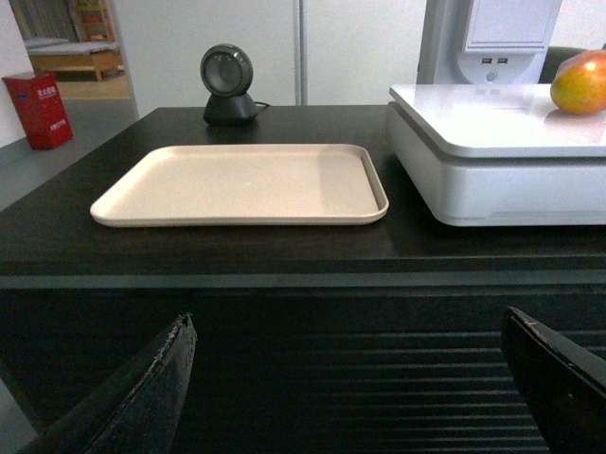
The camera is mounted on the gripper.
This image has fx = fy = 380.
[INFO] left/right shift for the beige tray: 3.8in to the left.
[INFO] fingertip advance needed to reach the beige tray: 14.4in.
